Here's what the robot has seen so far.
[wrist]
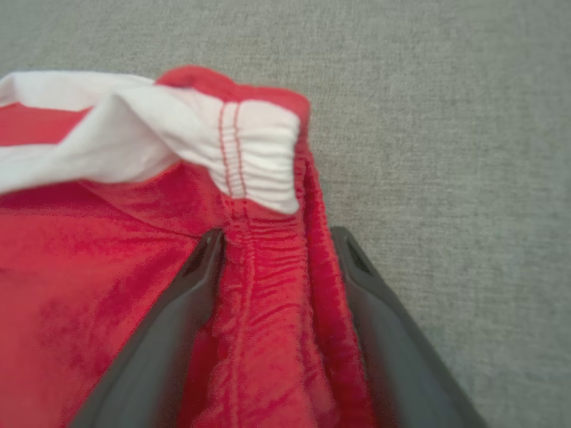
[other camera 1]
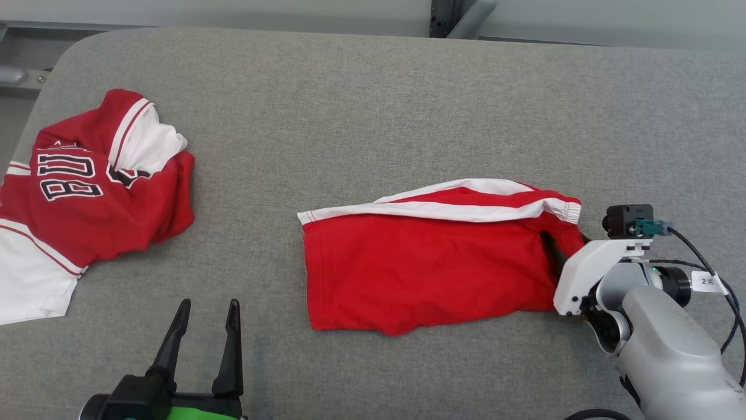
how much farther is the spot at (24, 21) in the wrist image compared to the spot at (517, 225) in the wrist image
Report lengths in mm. Roughly 75 mm.
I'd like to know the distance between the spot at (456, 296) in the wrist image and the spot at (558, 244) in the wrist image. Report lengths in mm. Straight line: 33 mm.
